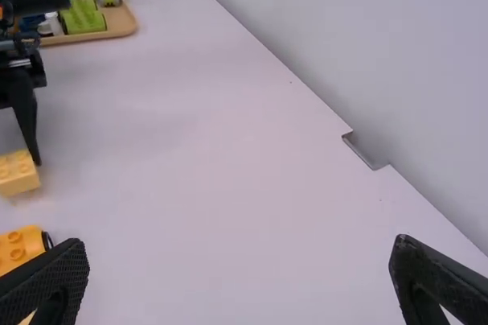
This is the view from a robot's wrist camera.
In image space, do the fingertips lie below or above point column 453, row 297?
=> Above
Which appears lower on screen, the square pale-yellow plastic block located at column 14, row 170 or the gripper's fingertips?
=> The gripper's fingertips
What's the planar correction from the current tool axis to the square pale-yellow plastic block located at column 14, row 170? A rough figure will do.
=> Left 196 mm, down 72 mm
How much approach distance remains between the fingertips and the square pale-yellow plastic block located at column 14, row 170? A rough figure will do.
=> 163 mm
